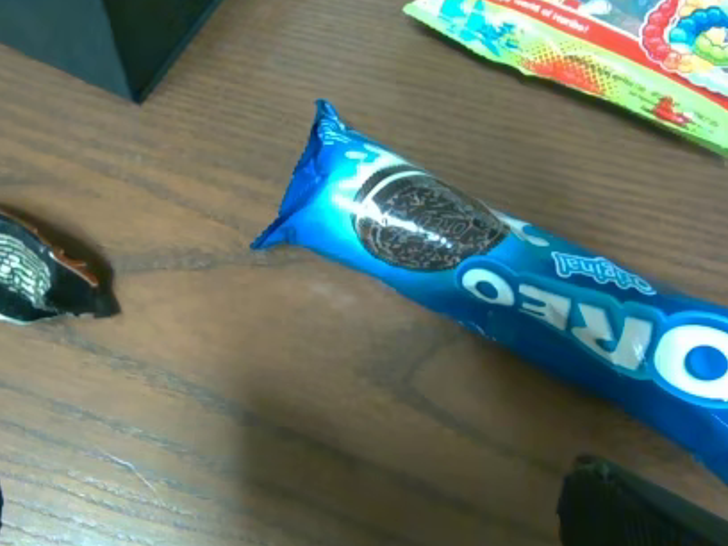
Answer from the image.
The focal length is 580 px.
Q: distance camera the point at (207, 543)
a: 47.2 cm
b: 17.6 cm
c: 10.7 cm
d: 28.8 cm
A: b: 17.6 cm
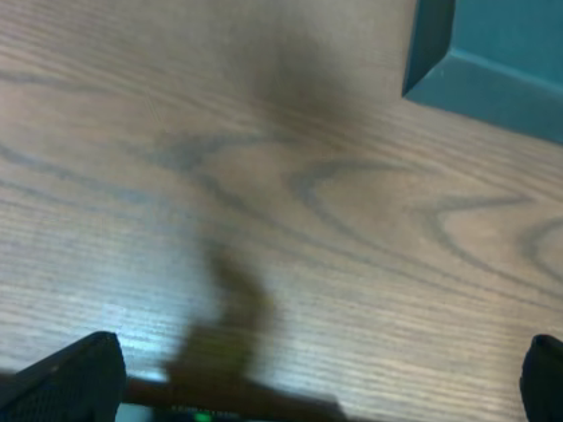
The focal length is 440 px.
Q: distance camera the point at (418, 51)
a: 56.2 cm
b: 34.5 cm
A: b: 34.5 cm
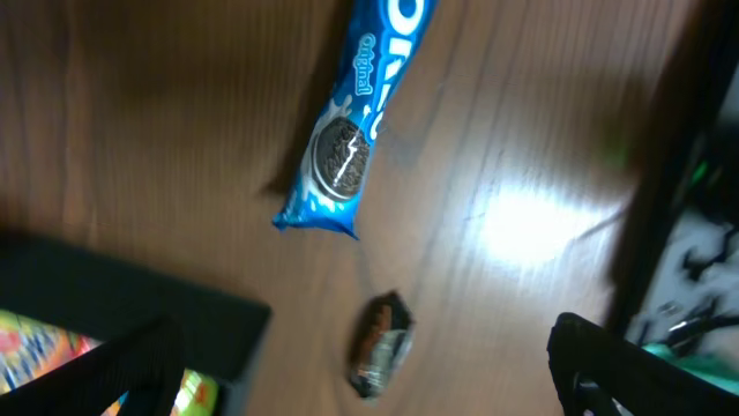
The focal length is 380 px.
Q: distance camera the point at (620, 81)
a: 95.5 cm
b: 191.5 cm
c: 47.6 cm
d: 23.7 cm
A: d: 23.7 cm
